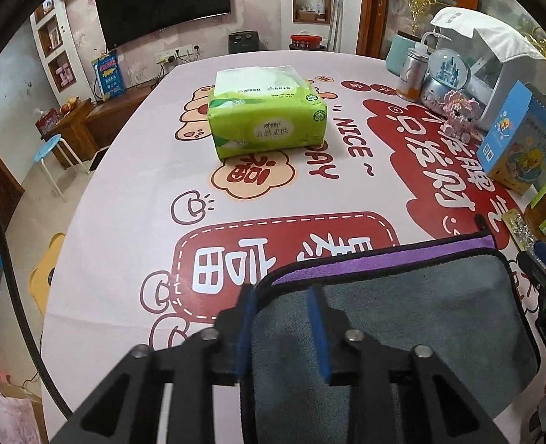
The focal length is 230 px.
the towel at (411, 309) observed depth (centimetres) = 15.2
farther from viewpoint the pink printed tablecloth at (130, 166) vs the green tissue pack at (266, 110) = pink printed tablecloth
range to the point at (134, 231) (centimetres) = 21.8
